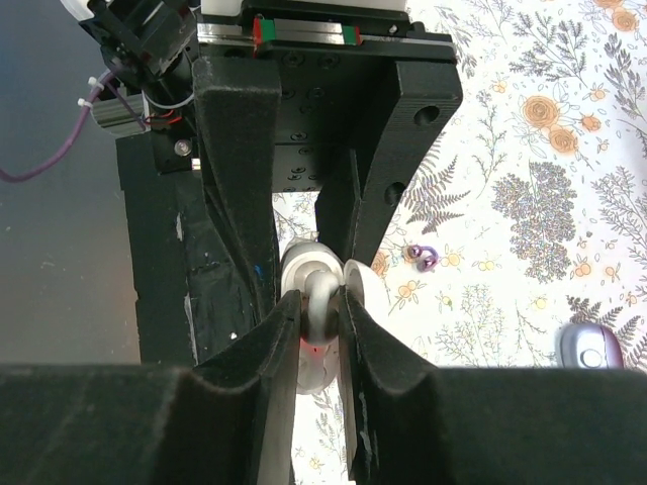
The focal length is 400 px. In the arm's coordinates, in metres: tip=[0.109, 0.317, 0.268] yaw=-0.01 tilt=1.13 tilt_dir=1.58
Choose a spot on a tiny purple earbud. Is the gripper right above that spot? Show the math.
Tiny purple earbud: at (424, 258)
Going straight down, the gripper lands at: (320, 298)
Gap right in the picture ≈ 0.094 m
Gap up in the picture ≈ 0.074 m
Picture right, in the arm's axes = (cos(yaw), sin(yaw)) = (cos(-0.01), sin(-0.01)) = (1.000, -0.010)
Picture up, in the arm's axes = (-sin(yaw), cos(yaw)) = (0.010, 1.000)
Move = gap right * picture right + gap up * picture up = 0.094 * (1.000, -0.010) + 0.074 * (0.010, 1.000) = (0.095, 0.073) m
New position = tip + move = (0.109, 0.317) + (0.095, 0.073) = (0.204, 0.390) m
Distance to move = sqrt(0.095^2 + 0.073^2) = 0.120 m
Lined up (within 0.02 m)? 0.120 >= 0.02, so no
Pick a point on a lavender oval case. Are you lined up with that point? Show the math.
Lavender oval case: at (588, 349)
Going straight down, the gripper lands at: (320, 298)
Gap right in the picture ≈ 0.232 m
Gap up in the picture ≈ -0.017 m
Picture right, in the arm's axes = (cos(yaw), sin(yaw)) = (cos(-0.01), sin(-0.01)) = (1.000, -0.010)
Picture up, in the arm's axes = (-sin(yaw), cos(yaw)) = (0.010, 1.000)
Move = gap right * picture right + gap up * picture up = 0.232 * (1.000, -0.010) + (-0.017) * (0.010, 1.000) = (0.232, -0.019) m
New position = tip + move = (0.109, 0.317) + (0.232, -0.019) = (0.341, 0.298) m
Distance to move = sqrt(0.232^2 + (-0.019)^2) = 0.233 m
Lined up (within 0.02 m)? 0.233 >= 0.02, so no
